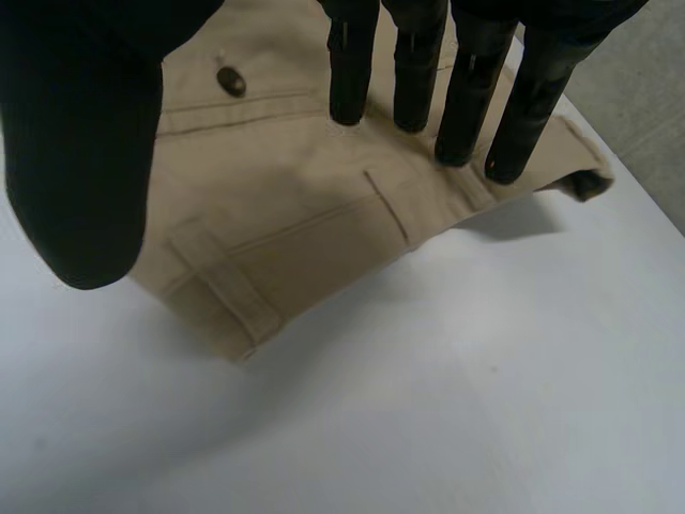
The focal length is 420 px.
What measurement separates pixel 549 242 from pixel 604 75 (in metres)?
0.455

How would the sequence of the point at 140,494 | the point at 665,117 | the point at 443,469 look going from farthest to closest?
the point at 665,117 > the point at 443,469 > the point at 140,494

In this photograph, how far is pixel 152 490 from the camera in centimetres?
14.1

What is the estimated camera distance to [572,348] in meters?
0.278

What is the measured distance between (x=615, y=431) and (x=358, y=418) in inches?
7.07

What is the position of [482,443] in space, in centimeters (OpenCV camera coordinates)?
(6.9, 9.1, 20.1)

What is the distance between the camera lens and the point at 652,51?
1.928 feet

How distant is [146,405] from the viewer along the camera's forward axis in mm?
154

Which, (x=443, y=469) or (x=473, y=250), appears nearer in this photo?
(x=443, y=469)

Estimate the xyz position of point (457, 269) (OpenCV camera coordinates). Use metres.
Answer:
(0.075, 0.010, 0.267)

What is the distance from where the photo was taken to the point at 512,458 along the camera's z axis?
0.667ft

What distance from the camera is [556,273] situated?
32.3 centimetres

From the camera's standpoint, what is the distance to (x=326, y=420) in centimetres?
17.2

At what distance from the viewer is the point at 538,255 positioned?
32.6 cm

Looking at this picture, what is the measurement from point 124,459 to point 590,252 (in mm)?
387

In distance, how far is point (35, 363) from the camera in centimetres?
14.8

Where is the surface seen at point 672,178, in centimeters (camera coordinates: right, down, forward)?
(46.4, -10.5, 58.0)

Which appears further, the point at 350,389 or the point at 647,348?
the point at 647,348

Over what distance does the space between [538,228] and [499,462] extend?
0.713ft

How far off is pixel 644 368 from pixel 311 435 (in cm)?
27.6

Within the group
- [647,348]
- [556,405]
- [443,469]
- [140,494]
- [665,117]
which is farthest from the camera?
[665,117]

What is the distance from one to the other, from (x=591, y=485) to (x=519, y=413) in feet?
0.168

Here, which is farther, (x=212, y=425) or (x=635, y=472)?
(x=635, y=472)
